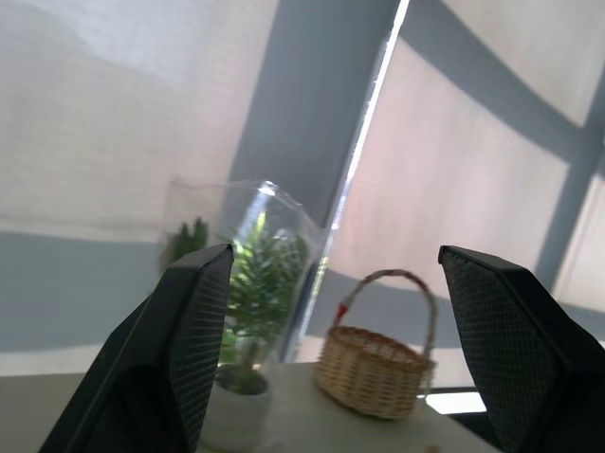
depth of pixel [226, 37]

62.7 cm.

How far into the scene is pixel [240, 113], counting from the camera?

It's roughly 67.0 cm from the lens.

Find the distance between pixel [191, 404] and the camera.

7.0 cm, roughly.

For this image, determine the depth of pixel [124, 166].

Roughly 57.9 cm from the viewpoint.

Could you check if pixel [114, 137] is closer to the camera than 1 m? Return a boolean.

True

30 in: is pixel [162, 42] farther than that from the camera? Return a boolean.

False

